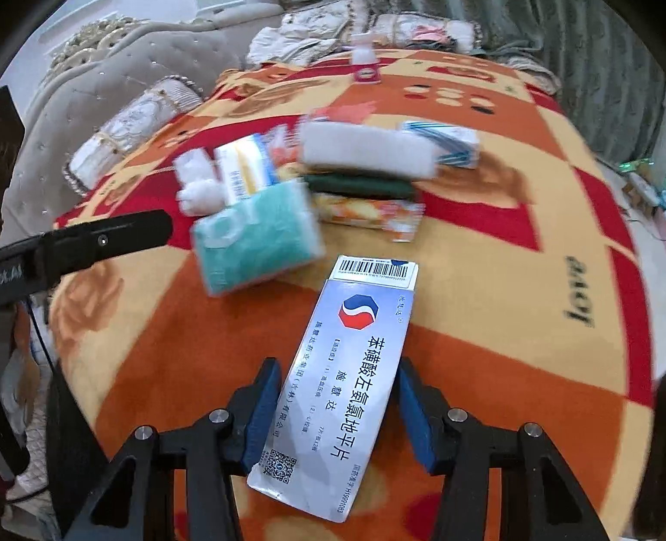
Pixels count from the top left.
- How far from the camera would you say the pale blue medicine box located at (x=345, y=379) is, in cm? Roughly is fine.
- 9 centimeters
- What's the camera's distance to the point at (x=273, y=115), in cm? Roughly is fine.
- 28 centimeters
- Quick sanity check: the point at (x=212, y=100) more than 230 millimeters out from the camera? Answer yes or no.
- yes
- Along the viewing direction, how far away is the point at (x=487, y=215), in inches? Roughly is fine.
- 5 inches
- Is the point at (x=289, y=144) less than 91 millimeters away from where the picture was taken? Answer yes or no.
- no
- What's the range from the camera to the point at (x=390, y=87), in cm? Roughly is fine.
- 29 centimeters
